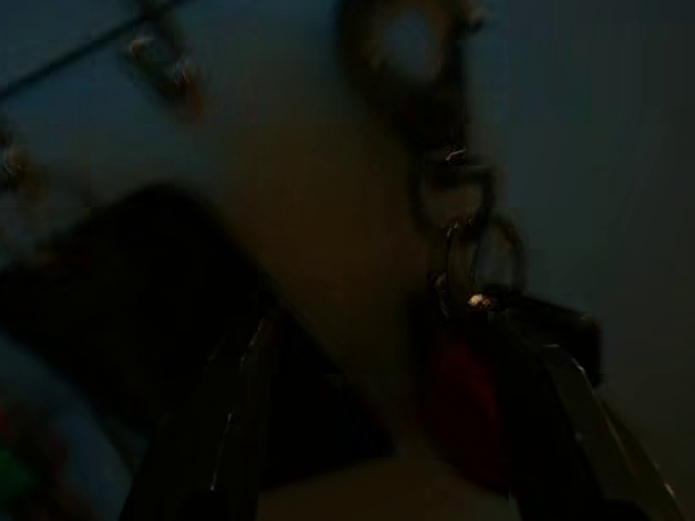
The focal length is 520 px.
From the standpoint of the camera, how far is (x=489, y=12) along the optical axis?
0.097 meters

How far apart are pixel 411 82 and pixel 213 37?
38 millimetres

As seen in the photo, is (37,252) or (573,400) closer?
(573,400)

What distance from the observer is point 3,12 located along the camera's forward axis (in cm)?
9.0

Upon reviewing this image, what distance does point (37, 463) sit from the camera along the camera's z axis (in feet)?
0.447

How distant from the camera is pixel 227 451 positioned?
0.225ft

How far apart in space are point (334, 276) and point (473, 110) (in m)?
0.046

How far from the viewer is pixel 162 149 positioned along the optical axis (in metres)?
0.103

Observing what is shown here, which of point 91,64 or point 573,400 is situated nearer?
point 573,400

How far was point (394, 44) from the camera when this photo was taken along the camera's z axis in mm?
98

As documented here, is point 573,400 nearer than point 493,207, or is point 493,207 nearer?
point 573,400

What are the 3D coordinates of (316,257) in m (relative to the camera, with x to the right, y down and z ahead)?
(-0.007, -0.001, 0.115)

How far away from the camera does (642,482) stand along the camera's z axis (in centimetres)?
6.5

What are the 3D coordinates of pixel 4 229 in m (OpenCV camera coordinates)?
(-0.071, -0.006, 0.107)

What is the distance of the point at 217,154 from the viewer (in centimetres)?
10.5

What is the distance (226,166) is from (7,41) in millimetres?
44

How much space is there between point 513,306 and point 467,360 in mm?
14

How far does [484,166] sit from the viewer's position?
0.359 ft

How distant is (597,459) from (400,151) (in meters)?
0.066

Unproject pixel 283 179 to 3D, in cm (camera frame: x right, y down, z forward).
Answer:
(-1.3, -1.7, 10.8)

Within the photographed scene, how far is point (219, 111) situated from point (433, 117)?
4.2 centimetres
